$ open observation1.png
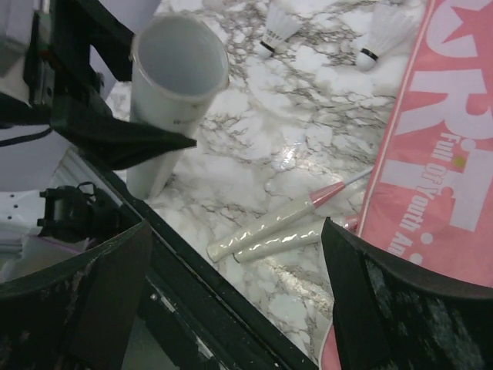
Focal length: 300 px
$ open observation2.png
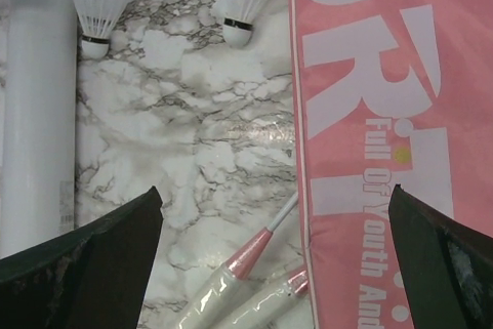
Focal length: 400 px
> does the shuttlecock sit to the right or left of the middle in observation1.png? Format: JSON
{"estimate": "right"}
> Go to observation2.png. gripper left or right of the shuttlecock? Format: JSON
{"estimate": "right"}
